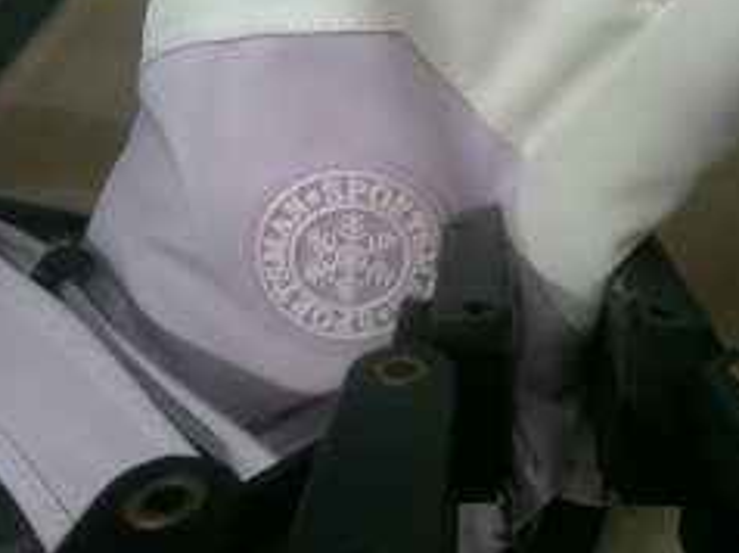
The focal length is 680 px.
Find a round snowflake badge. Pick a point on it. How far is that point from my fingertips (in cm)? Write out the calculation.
Where the fingertips would meet: at (527, 275), depth ≈ 11.2 cm
Round snowflake badge: at (346, 246), depth ≈ 9.0 cm
Ahead = object depth - fingertip depth = 9.0 - 11.2 = -2.2 cm
Right of the fingertips ≈ -2.6 cm
Down from the fingertips ≈ -0.5 cm
Straight-line distance = √(ahead² + right² + down²) = √((-2.2)² + (-2.6)² + (-0.5)²) = 3.4 cm
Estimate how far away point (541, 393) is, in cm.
9.1
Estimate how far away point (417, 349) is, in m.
0.073
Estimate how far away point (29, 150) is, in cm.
16.8
